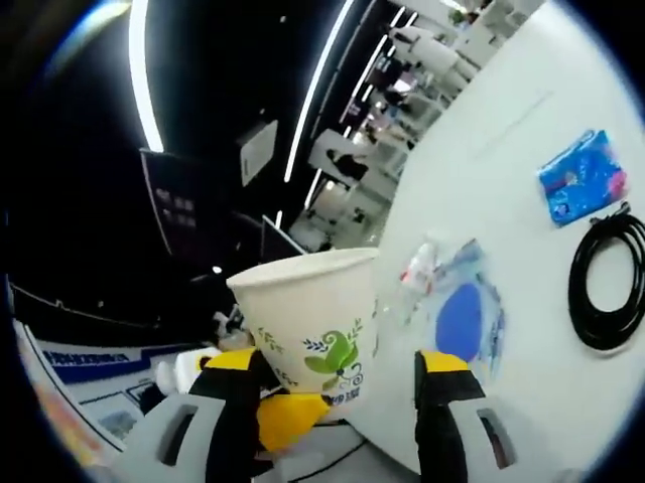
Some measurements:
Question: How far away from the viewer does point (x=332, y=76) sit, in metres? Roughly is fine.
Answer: 3.88 metres

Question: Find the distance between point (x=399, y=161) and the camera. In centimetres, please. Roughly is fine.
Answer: 272 centimetres

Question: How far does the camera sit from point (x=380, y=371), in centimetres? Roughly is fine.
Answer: 34 centimetres

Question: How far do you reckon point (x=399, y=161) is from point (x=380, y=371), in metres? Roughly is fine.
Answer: 2.93 metres

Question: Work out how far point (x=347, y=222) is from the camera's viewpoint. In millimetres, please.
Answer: 4831 millimetres

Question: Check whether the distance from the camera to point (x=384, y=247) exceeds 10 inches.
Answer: yes

